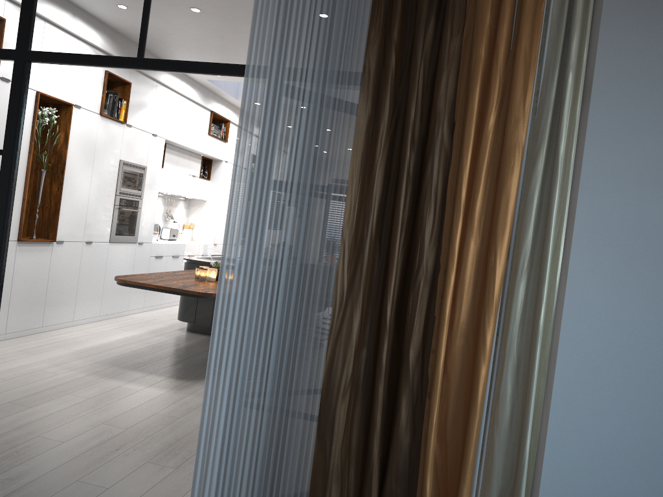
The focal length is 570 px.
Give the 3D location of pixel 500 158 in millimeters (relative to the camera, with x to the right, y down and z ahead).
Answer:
(634, -279, 2149)

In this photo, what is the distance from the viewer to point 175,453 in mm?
3403

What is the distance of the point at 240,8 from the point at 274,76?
0.55 metres

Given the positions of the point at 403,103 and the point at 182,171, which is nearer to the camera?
the point at 403,103

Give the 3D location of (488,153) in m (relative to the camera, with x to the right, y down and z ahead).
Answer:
(0.59, -0.30, 2.15)

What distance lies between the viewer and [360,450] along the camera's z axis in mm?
2179

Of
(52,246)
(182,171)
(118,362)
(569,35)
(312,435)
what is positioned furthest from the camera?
(182,171)

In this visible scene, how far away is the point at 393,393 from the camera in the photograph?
2200mm

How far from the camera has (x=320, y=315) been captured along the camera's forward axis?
7.68 ft

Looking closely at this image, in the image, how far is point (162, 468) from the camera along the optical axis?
3.18m

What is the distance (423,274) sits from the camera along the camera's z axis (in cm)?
217

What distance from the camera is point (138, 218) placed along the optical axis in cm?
744

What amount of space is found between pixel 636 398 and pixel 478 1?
1587 millimetres

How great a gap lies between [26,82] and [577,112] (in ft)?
8.65

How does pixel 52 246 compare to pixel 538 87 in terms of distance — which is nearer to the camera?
pixel 538 87

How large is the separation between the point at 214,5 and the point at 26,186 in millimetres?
3632

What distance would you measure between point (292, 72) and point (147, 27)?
939mm

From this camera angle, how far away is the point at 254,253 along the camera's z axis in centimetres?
241

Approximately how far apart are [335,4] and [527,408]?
1.74 m

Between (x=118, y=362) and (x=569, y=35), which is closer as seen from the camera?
(x=569, y=35)

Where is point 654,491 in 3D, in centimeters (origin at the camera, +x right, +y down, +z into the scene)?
(117, 94, 209)

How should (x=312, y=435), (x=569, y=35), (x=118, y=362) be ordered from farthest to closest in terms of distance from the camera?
(x=118, y=362) > (x=312, y=435) > (x=569, y=35)

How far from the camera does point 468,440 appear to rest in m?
2.07
